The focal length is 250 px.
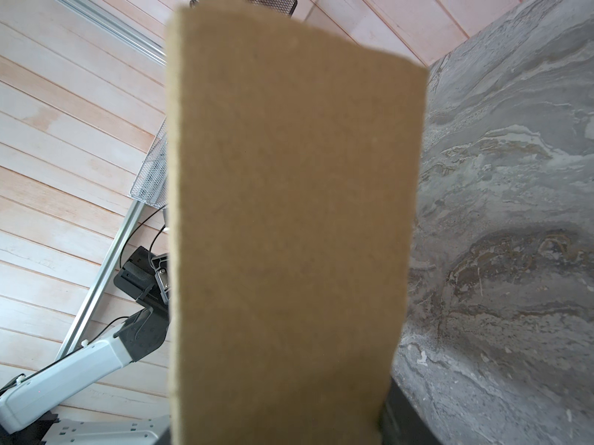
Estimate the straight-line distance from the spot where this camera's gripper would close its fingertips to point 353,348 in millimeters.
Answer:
43

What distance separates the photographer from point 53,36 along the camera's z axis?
64.9 centimetres

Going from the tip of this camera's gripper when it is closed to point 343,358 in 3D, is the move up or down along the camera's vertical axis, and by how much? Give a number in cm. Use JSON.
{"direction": "up", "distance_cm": 1.8}

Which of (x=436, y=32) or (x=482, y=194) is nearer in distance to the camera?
(x=482, y=194)

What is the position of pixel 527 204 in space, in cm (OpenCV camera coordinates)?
(21.3, -1.6, 23.3)

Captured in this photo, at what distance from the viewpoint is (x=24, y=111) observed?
0.636 metres

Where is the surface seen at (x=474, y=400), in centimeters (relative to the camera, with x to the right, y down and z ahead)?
(14.9, 13.9, 21.4)

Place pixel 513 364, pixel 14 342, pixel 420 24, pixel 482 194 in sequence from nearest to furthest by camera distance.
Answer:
1. pixel 513 364
2. pixel 482 194
3. pixel 420 24
4. pixel 14 342

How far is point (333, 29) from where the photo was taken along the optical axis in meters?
0.478

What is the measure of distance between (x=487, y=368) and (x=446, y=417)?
55 millimetres

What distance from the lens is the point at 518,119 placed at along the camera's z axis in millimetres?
270

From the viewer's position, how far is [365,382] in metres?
0.062

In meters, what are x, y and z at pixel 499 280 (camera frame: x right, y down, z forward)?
(0.184, 0.049, 0.230)

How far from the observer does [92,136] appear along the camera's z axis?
691 millimetres

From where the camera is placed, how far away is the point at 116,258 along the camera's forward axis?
68.2 cm

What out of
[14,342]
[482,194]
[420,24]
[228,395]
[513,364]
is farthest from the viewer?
[14,342]

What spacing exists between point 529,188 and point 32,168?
1.004 metres

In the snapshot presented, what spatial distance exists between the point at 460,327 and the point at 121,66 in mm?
962

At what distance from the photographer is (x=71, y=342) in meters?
0.657

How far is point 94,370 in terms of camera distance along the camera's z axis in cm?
40.1

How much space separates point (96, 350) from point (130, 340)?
50mm

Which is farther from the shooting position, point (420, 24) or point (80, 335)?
point (80, 335)

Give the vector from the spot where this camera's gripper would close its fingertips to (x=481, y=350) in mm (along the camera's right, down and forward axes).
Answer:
(164, 56, 127)

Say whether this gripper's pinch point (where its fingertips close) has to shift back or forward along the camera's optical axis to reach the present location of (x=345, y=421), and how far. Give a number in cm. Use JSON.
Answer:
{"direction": "back", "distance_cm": 3.3}

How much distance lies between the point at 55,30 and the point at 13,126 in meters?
0.265

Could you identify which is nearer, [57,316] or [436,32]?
[436,32]

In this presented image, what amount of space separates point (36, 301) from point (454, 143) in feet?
3.220
